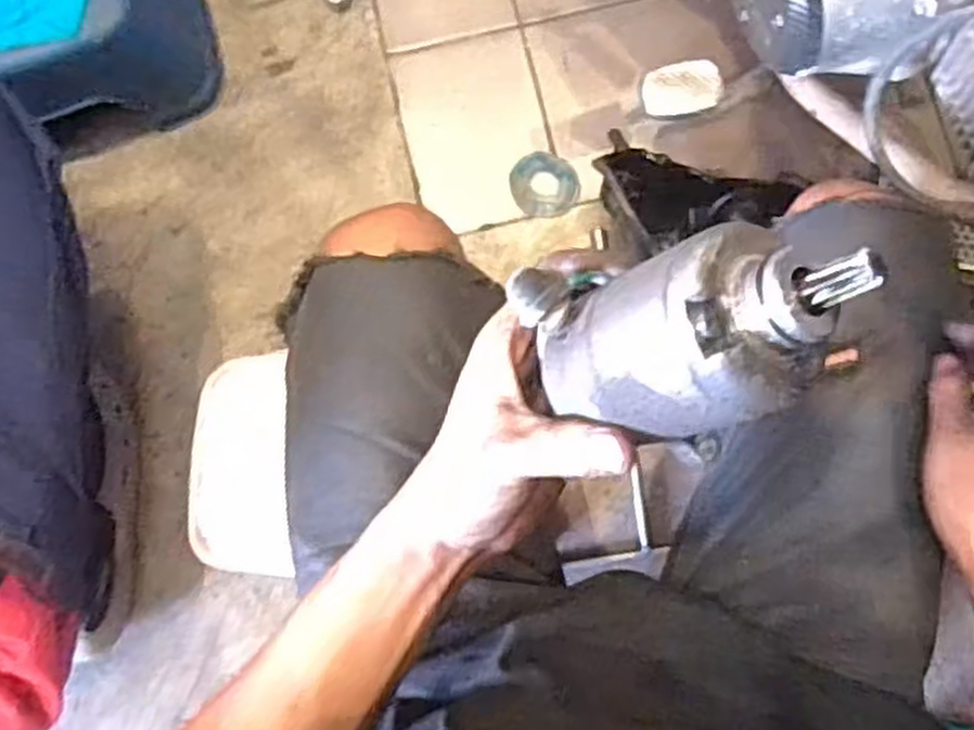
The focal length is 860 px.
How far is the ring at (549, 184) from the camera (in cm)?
87.5
